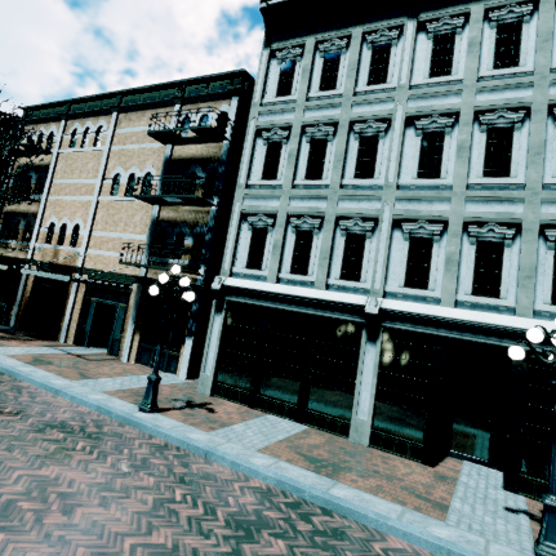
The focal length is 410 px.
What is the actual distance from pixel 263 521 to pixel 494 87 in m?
11.2

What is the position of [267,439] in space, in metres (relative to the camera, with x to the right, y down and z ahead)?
(-0.26, 3.73, 10.02)

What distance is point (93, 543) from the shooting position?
5.26 meters

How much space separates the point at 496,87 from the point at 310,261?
6737 millimetres

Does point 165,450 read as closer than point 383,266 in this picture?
Yes

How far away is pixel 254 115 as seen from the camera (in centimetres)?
1393

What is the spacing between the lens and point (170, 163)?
55.7 feet

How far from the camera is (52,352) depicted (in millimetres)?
15551

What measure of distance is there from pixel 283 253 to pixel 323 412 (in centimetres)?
472

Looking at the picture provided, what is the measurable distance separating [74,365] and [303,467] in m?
9.29

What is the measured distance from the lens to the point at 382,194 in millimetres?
11516

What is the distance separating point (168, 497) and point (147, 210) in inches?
504

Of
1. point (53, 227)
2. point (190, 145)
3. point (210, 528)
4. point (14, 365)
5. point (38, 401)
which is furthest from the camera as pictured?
point (53, 227)

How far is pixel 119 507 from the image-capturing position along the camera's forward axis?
6170 millimetres

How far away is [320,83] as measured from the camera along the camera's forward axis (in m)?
13.1

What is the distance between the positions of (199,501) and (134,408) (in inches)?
174

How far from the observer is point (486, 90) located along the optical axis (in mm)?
10659

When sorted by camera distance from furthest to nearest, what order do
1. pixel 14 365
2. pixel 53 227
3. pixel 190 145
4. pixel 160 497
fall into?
1. pixel 53 227
2. pixel 190 145
3. pixel 14 365
4. pixel 160 497

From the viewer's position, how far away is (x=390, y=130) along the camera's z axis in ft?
38.9

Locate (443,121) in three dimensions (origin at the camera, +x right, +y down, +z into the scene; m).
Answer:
(4.49, -4.29, 11.08)

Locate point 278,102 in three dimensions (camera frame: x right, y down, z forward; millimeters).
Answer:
(-10, -6100, 13804)

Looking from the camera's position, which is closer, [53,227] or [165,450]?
[165,450]

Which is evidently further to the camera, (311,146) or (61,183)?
(61,183)
